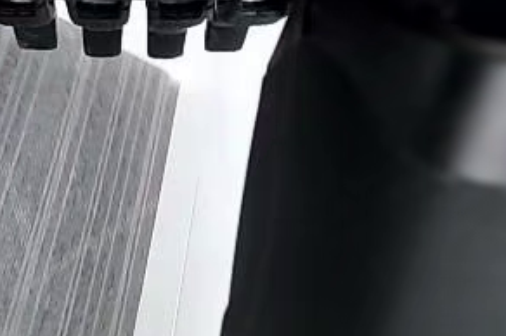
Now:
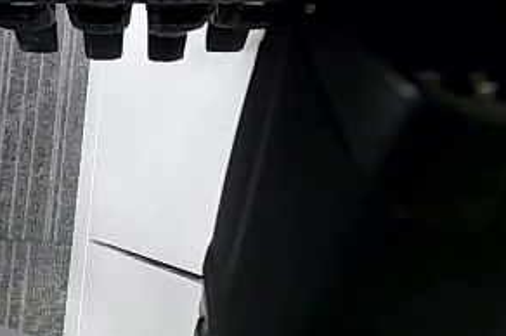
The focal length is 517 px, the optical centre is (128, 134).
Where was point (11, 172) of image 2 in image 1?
[86, 288]
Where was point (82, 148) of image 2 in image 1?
[144, 277]
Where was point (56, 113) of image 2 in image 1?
[127, 242]
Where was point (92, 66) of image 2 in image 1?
[162, 208]
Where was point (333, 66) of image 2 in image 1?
on the gripper
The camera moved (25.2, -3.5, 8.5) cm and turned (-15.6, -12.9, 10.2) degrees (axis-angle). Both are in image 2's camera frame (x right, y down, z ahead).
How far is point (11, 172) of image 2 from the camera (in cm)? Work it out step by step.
Same point in image 1: (86, 288)
Lens distortion: small
With the camera's turn undone = (86, 288) rotated by (15.6, 12.9, -10.2) degrees = (217, 138)
Disparity in x = 217 - 11 = 206 px
Pixels from centre = 217 - 128 = 89 px
Depth = (focal length · move right - pixels from centre · move ahead) / disparity = (517 · 25.2 - 89 · 8.5) / 206 = (13028.4 - 756.5) / 206 = 12271.9 / 206 = 59.6 cm
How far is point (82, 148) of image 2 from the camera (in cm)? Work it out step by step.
Same point in image 1: (144, 277)
Lens distortion: small
With the camera's turn undone = (144, 277) rotated by (15.6, 12.9, -10.2) degrees = (274, 120)
Disparity in x = 274 - 82 = 192 px
Pixels from centre = 274 - 128 = 146 px
Depth = (focal length · move right - pixels from centre · move ahead) / disparity = (517 · 25.2 - 146 · 8.5) / 192 = (13028.4 - 1241) / 192 = 11787.4 / 192 = 61.4 cm
